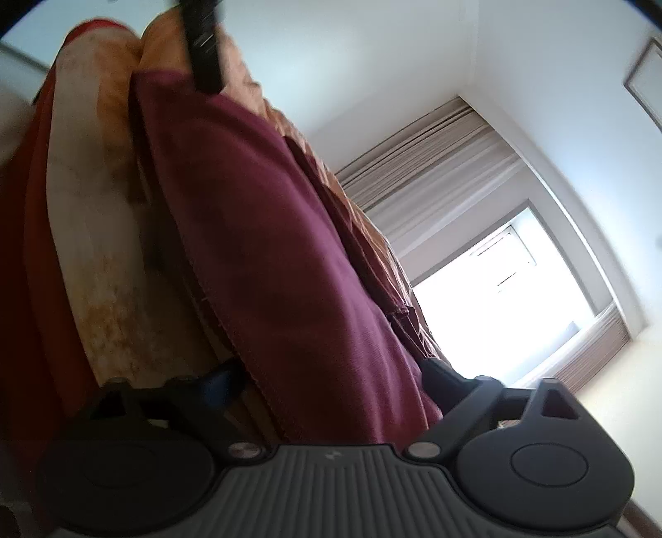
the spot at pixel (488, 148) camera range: 2.70 m.
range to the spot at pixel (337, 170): 3.07 m.
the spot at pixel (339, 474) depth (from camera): 0.05 m.
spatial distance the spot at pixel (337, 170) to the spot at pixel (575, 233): 2.61 m.
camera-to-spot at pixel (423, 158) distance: 2.89 m.
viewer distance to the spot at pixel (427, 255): 2.90 m.
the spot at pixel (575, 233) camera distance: 2.40 m.
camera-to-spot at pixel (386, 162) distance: 2.99 m.
